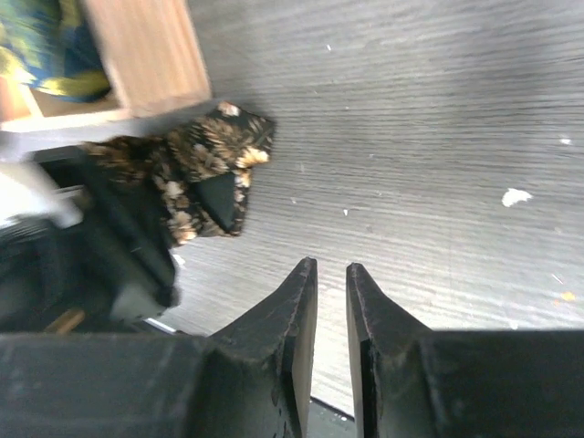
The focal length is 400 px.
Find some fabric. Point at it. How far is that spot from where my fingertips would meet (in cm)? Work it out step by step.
Where the fingertips would meet: pixel (330, 272), depth ≈ 14.9 cm
Fabric: pixel (193, 163), depth ≈ 23.9 cm
Forward = object depth - fingertip depth = 23.9 - 14.9 = 9.0 cm
Right of the fingertips ≈ -8.4 cm
Down from the fingertips ≈ -5.4 cm
Total distance = sqrt(forward^2 + right^2 + down^2) = sqrt(9.0^2 + (-8.4)^2 + (-5.4)^2) = 13.4 cm
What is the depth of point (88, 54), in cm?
17.0
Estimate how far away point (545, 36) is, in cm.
12.2
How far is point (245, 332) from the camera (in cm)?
8.0
